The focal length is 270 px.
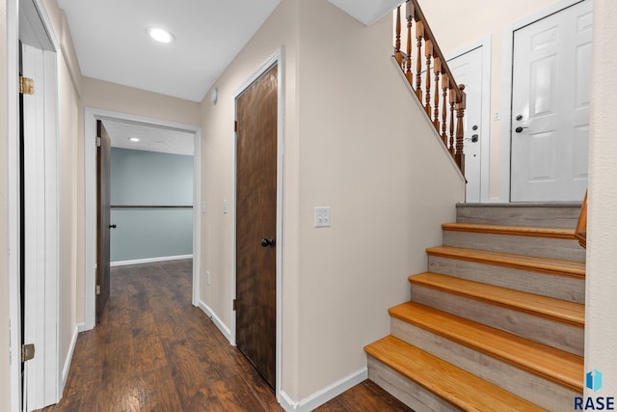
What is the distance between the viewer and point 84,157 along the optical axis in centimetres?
245

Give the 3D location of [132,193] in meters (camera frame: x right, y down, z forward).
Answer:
(-3.45, -0.25, 5.25)

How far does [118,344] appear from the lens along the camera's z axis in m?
2.19

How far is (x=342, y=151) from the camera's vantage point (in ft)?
5.30

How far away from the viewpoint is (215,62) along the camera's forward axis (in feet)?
7.51

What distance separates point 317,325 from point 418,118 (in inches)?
67.1

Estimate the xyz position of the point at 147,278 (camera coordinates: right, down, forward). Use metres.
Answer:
(-2.52, 1.13, 4.18)

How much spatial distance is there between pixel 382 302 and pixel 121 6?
2.52 metres

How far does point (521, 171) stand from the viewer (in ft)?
9.37

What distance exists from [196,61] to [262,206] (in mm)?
1473

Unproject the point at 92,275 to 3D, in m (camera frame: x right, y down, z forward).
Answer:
(-2.00, 0.64, 2.47)

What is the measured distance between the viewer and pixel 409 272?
79.9 inches

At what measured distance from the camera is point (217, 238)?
8.47 feet

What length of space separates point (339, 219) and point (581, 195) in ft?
8.26

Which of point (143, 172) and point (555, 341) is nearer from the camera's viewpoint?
point (555, 341)

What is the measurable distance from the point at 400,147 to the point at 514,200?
184cm

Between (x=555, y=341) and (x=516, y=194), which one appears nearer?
(x=555, y=341)

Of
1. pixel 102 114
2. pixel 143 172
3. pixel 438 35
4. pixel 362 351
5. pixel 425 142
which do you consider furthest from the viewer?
pixel 143 172

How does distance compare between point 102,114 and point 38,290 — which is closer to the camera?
point 38,290

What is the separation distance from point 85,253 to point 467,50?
4.63 metres

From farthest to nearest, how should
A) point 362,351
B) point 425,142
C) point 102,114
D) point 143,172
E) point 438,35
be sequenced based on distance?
point 143,172
point 438,35
point 102,114
point 425,142
point 362,351

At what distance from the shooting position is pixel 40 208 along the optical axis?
1479 mm

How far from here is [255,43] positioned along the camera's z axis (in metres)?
1.87
